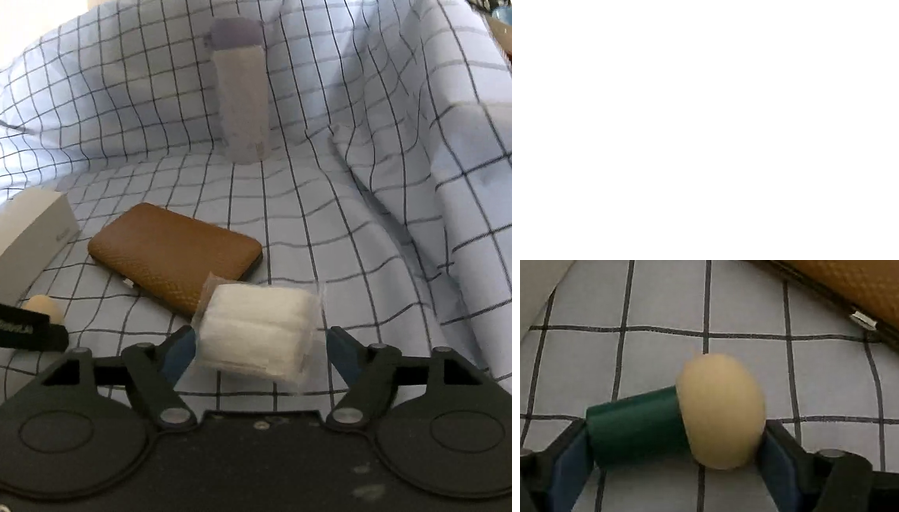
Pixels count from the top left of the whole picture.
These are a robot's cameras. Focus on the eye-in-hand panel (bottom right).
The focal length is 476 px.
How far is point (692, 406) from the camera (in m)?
0.14
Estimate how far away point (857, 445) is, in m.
0.17
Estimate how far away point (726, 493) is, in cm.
15.8
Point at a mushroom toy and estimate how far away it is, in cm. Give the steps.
Pixel: (678, 422)
Edges: (587, 411), (765, 411)
Span in pixels = 765 - 587 = 178 px
Real span ~ 5.5 cm
Distance = focal length * real span / span in pixels = 476 * 5.5 / 178 = 14.7 cm
